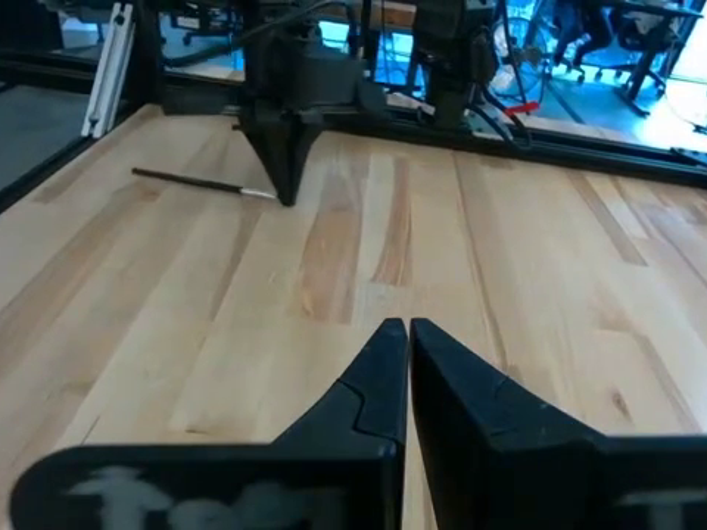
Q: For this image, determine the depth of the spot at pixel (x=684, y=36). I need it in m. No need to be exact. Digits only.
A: 3.61
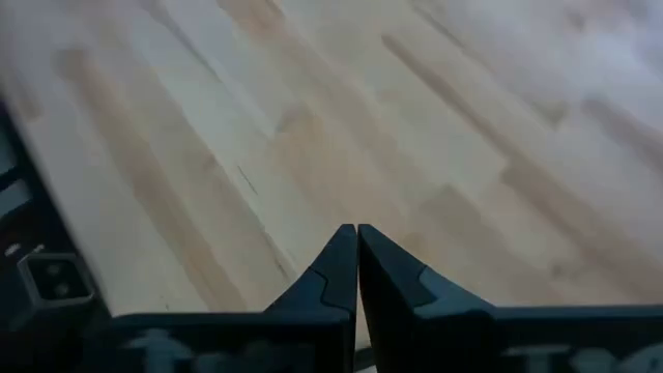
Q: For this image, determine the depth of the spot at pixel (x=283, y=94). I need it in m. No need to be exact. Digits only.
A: 0.30
